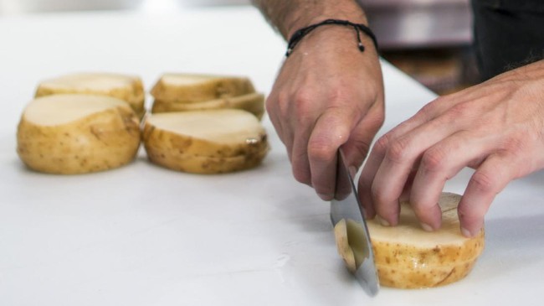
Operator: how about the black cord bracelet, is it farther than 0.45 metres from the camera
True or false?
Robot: True
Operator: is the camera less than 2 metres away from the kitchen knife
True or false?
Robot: True
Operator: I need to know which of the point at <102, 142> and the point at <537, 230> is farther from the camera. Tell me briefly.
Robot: The point at <102, 142> is more distant.
